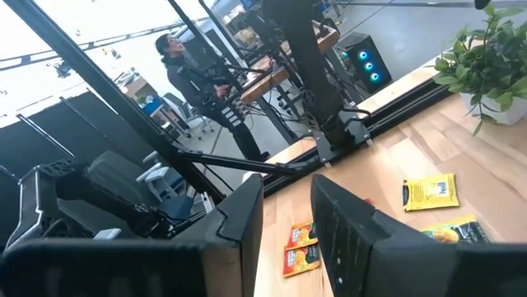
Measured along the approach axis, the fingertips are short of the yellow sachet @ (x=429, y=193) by 27 centimetres.
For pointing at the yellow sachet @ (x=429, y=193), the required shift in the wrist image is down.
